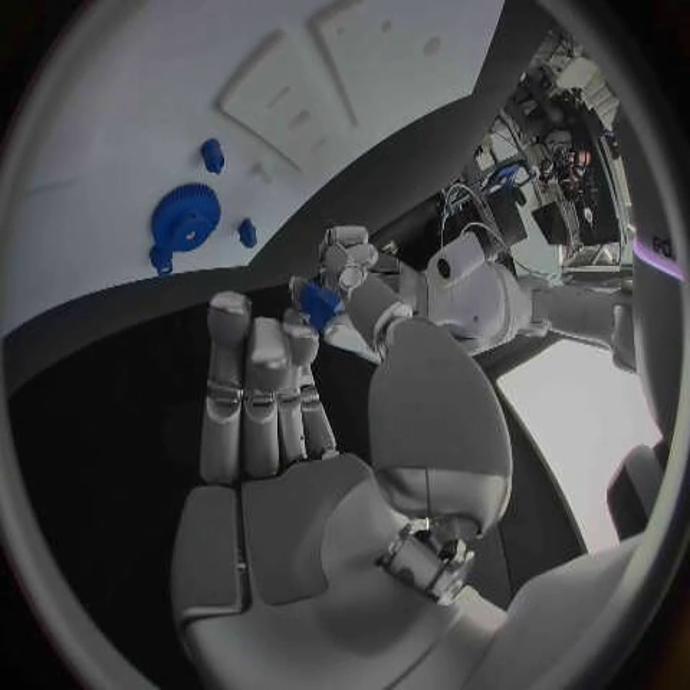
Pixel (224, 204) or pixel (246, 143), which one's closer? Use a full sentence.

Between pixel (246, 143) and pixel (224, 204), the one closer to the camera is pixel (246, 143).

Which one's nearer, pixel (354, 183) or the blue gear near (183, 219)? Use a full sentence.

Comparing pixel (354, 183) and the blue gear near (183, 219), the smaller distance from the camera belongs to the blue gear near (183, 219).

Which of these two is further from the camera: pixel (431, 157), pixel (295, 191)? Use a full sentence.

Of the pair pixel (431, 157) and pixel (295, 191), the one farther out is pixel (431, 157).

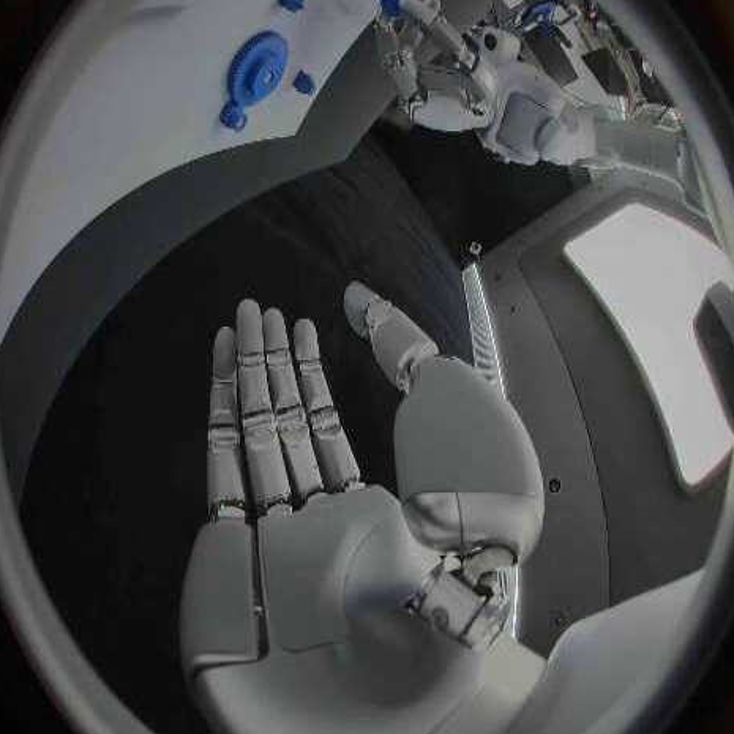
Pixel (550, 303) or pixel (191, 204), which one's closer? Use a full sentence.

Between pixel (191, 204) and pixel (550, 303), the one closer to the camera is pixel (191, 204).

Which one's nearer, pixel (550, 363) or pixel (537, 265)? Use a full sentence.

Comparing pixel (550, 363) and pixel (537, 265), the smaller distance from the camera belongs to pixel (550, 363).

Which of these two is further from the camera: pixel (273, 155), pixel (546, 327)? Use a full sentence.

Of the pair pixel (273, 155) and pixel (546, 327), the one farther out is pixel (546, 327).

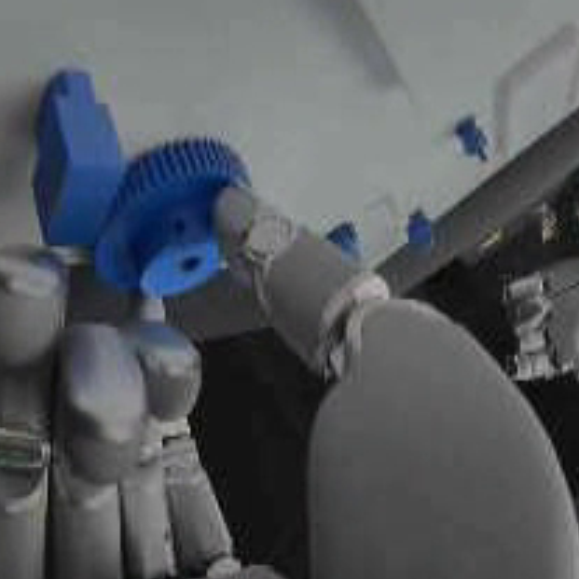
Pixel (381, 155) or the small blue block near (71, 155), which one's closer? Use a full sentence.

Between the small blue block near (71, 155) and pixel (381, 155), the one closer to the camera is the small blue block near (71, 155).

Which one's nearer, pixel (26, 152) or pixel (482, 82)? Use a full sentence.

Comparing pixel (26, 152) and pixel (482, 82), the smaller distance from the camera belongs to pixel (26, 152).

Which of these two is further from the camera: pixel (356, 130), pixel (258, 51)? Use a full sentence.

Of the pair pixel (356, 130) and pixel (258, 51), the one farther out is pixel (356, 130).

